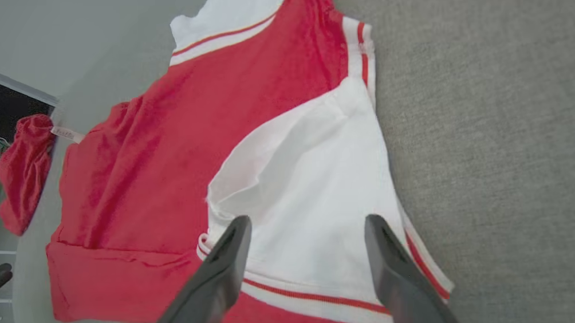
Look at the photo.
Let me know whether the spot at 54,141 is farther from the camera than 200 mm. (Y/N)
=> Y
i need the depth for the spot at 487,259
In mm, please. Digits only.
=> 107
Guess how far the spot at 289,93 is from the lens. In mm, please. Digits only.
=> 178
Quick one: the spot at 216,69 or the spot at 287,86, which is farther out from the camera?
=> spot at 216,69
